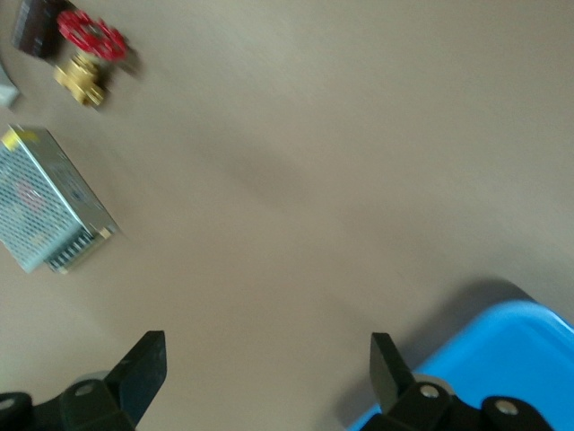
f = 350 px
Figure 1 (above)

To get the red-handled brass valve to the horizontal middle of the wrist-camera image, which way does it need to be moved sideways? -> right
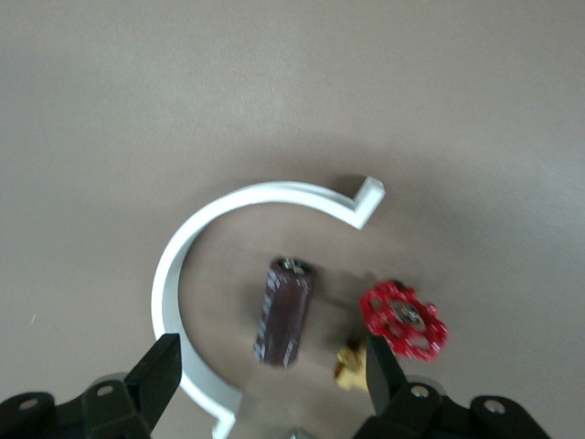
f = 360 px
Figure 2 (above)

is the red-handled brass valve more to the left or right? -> right
